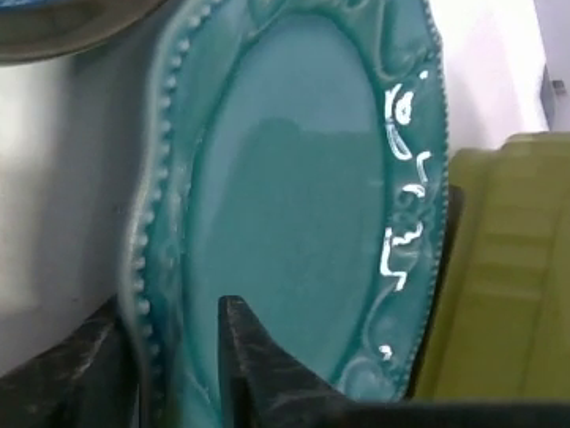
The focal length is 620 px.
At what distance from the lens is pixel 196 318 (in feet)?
0.526

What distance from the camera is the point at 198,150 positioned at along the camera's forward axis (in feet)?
0.486

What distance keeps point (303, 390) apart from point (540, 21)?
0.642 meters

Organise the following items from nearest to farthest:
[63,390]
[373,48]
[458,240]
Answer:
[63,390], [373,48], [458,240]

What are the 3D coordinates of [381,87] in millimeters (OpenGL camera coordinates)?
(36, 47, -243)

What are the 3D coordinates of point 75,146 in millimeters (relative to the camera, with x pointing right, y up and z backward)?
(-46, 15, -131)

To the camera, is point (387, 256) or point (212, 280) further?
point (387, 256)

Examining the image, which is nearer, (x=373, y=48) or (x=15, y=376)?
(x=15, y=376)

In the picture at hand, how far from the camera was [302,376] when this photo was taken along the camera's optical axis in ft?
0.306

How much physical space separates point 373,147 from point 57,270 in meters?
0.153

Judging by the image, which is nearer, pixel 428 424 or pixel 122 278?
pixel 428 424

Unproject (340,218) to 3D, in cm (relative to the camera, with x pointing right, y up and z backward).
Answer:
(2.0, -0.2, -23.7)

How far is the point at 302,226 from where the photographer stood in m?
0.212

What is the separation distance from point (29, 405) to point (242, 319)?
2.01 inches

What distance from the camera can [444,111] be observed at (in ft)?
0.878

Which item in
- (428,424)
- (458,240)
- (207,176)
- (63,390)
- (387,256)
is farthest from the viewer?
(458,240)

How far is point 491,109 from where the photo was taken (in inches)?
17.41

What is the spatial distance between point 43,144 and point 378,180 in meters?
0.162

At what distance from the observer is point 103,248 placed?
141 millimetres

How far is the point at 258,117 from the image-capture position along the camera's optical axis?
181 millimetres

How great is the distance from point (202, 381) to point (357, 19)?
130 millimetres

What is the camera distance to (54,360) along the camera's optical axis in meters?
0.094

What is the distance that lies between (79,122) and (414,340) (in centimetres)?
19.2
